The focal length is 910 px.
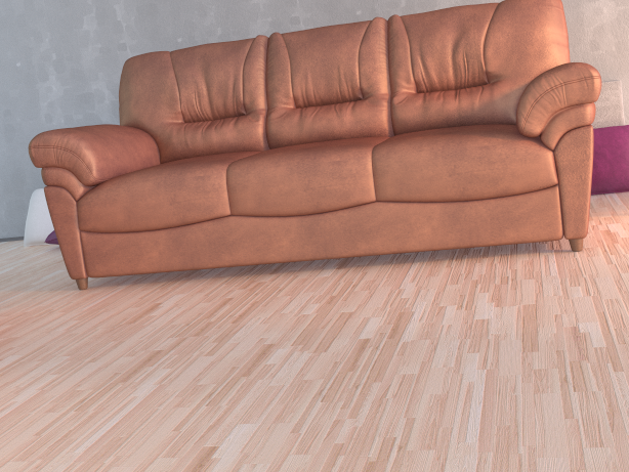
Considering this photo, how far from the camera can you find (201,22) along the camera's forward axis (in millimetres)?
5122

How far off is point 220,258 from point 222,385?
132 centimetres

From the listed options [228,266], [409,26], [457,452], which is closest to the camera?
[457,452]

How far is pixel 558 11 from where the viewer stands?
151 inches

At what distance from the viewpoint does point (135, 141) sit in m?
3.97

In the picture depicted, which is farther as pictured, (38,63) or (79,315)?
(38,63)

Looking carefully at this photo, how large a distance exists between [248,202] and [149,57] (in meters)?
1.24

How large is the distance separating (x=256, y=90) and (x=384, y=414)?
7.97 ft

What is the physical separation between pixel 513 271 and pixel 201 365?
1166mm

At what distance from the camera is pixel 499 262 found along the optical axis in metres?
3.20

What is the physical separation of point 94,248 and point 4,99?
7.61 ft

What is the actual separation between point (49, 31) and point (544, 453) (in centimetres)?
452

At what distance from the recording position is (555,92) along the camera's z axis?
3.09 m

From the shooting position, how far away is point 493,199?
10.6ft

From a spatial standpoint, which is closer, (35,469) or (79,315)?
(35,469)

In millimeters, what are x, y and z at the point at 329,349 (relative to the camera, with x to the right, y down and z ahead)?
(38, 296, 2387)

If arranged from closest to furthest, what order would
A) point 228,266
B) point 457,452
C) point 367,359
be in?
point 457,452
point 367,359
point 228,266

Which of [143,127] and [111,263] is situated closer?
[111,263]

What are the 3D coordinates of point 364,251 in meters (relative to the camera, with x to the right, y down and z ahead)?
(0.18, 0.06, 3.35)

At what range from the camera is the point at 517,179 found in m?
3.17

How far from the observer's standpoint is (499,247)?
3469 mm

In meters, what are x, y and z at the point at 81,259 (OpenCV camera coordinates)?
(-0.93, 0.09, 3.61)

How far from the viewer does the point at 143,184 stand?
349 centimetres
